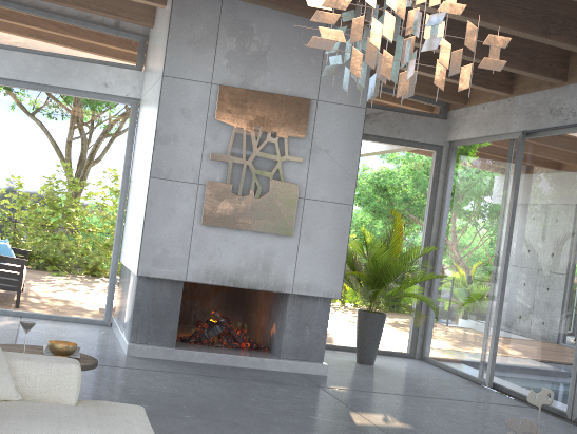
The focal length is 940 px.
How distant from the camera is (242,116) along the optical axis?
29.5 feet

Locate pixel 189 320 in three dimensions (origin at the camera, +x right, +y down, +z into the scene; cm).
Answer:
(-118, 123, 1104)

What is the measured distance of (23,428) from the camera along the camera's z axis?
4283 mm

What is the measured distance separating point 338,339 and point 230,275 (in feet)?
9.71

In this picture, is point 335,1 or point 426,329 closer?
point 335,1

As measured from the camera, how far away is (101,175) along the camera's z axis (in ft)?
35.5

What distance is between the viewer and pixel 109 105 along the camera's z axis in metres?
10.8

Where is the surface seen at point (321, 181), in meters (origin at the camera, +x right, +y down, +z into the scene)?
(0.32, -0.35, 9.25)

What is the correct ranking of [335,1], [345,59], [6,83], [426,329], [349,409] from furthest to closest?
[426,329] > [6,83] > [349,409] > [345,59] > [335,1]

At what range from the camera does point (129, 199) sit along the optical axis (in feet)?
35.0

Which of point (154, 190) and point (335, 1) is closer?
point (335, 1)

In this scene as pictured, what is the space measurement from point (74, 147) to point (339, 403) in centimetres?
475

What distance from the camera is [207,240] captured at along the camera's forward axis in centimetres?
898

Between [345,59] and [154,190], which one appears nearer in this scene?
[345,59]

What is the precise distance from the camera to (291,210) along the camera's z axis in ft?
30.0

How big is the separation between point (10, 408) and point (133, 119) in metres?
6.64

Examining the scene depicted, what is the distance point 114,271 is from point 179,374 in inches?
117

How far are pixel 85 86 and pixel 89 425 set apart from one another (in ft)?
22.5

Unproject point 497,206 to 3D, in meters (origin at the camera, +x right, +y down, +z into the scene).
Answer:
(2.28, -0.11, 10.41)

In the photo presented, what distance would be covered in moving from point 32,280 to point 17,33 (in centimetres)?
283

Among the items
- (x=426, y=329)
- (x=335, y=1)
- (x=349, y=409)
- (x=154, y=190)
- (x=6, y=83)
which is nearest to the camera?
(x=335, y=1)

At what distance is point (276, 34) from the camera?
9.11 m

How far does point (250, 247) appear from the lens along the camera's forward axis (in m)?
9.08
